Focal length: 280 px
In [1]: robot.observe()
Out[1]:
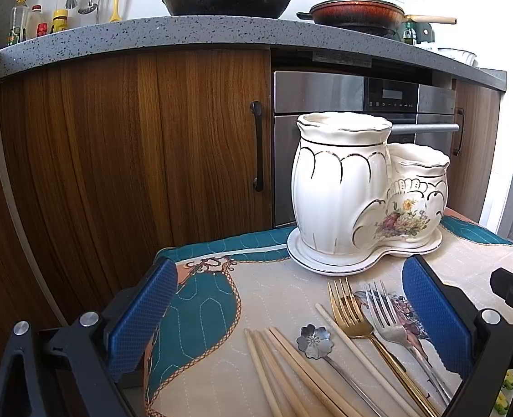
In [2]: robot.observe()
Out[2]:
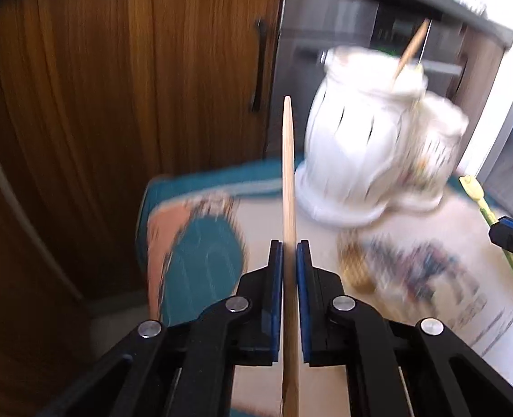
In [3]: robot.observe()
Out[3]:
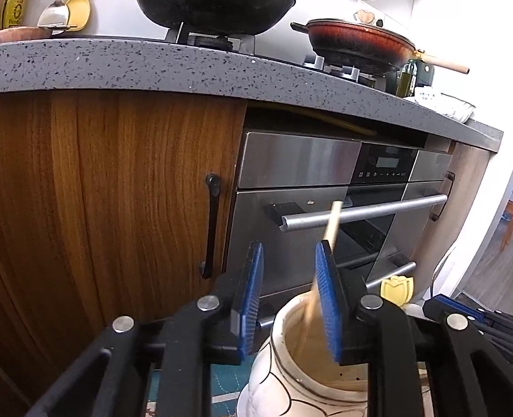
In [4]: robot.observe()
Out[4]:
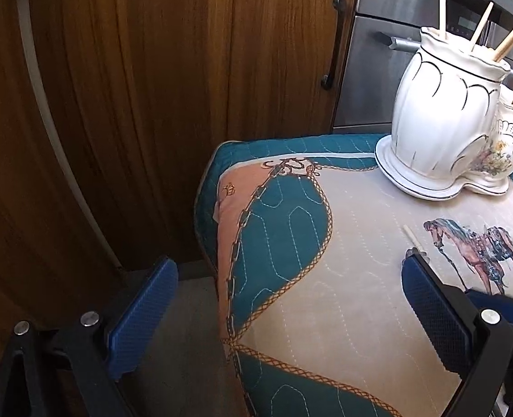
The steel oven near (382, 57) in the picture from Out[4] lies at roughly 15 inches from the camera.
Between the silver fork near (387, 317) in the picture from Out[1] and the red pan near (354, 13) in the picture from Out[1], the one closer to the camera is the silver fork.
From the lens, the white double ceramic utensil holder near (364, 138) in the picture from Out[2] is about 7 inches away.
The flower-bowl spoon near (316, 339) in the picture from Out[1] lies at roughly 8 inches from the camera.
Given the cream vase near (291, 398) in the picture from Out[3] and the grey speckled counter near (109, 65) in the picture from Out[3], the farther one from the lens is the grey speckled counter.
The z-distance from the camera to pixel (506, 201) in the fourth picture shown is 9 inches.
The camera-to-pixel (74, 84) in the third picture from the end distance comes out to 11 inches.
